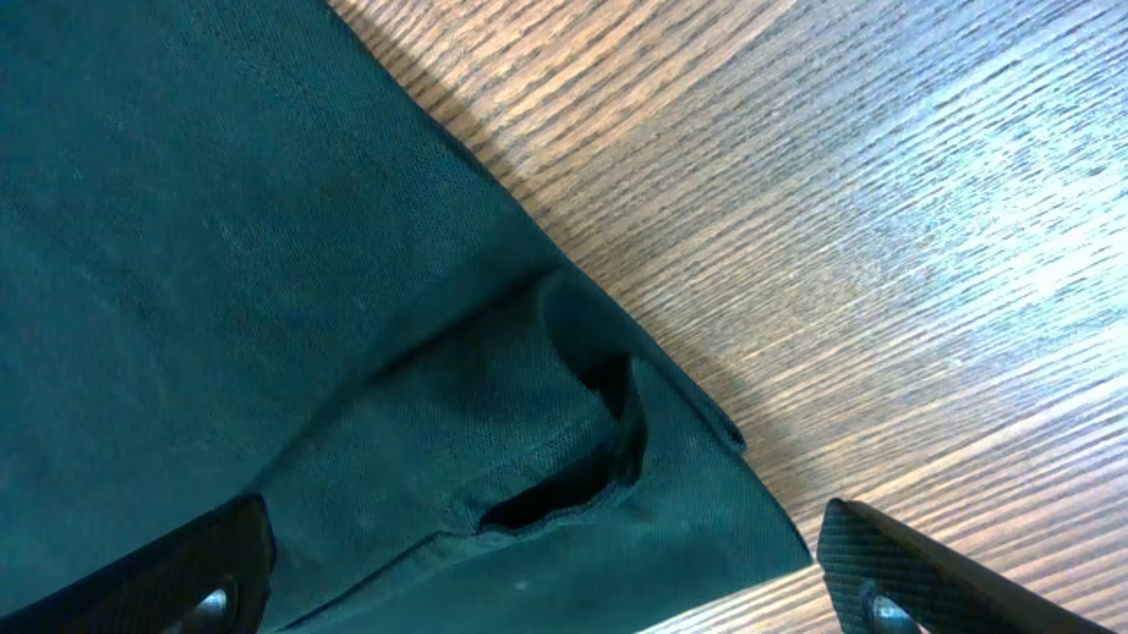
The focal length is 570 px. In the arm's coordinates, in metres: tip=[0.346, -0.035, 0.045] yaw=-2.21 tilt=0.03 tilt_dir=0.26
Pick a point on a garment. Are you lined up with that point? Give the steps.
Garment: at (307, 331)
Going straight down, the gripper lands at: (564, 381)
Error right in the picture ≈ -0.065 m
Error up in the picture ≈ 0.007 m
Picture right, in the arm's axes = (cos(yaw), sin(yaw)) = (cos(-2.21), sin(-2.21)) = (-0.597, -0.803)
Picture up, in the arm's axes = (-sin(yaw), cos(yaw)) = (0.803, -0.597)
Move = error right × picture right + error up × picture up = -0.065 × (-0.597, -0.803) + 0.007 × (0.803, -0.597) = (0.044, 0.048) m
New position = tip + move = (0.346, -0.035) + (0.044, 0.048) = (0.390, 0.013) m
Distance to move = √(0.044² + 0.048²) = 0.065 m
Lined up (within 0.02 m)? 0.065 ≥ 0.02, so no
